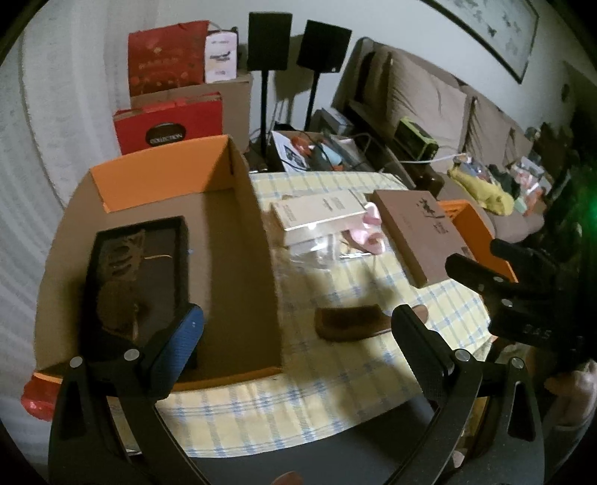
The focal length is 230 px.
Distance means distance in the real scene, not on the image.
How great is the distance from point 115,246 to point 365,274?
337 mm

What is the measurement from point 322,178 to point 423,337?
0.368 meters

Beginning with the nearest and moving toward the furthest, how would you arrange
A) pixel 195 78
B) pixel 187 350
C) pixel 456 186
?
pixel 187 350
pixel 195 78
pixel 456 186

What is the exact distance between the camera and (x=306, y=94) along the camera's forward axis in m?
0.961

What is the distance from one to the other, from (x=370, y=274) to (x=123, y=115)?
0.673m

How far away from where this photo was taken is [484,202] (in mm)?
849

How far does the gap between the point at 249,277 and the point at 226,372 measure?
0.370 ft

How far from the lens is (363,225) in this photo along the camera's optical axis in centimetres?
32.6

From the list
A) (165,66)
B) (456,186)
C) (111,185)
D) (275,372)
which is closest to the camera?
(275,372)

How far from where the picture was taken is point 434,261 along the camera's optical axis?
0.977ft

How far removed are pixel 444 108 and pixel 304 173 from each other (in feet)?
3.185

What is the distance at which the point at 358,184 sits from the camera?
1.369ft

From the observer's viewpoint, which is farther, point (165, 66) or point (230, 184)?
point (165, 66)

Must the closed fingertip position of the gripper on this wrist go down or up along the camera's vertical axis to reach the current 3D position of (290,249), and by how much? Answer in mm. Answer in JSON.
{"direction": "up", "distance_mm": 24}

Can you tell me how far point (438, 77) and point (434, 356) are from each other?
128.7cm

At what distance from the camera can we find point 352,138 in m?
0.821

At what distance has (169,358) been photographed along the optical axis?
0.070 m

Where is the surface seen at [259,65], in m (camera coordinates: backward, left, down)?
(-0.591, 0.122, -0.578)

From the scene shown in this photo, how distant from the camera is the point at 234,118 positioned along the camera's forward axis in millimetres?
612

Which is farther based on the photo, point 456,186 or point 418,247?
point 456,186

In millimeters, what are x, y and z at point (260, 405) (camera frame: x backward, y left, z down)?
(-177, 35, 157)

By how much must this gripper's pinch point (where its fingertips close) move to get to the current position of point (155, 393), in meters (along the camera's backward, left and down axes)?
(0.077, 0.047, 0.016)

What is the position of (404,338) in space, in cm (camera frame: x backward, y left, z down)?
(-8.6, -4.7, 4.3)

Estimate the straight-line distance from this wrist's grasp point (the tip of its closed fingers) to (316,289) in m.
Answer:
0.144

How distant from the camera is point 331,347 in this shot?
226mm

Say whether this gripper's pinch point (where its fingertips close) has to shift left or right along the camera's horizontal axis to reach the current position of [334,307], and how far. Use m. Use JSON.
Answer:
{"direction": "right", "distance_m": 0.045}

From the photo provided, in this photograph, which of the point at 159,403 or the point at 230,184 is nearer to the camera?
the point at 159,403
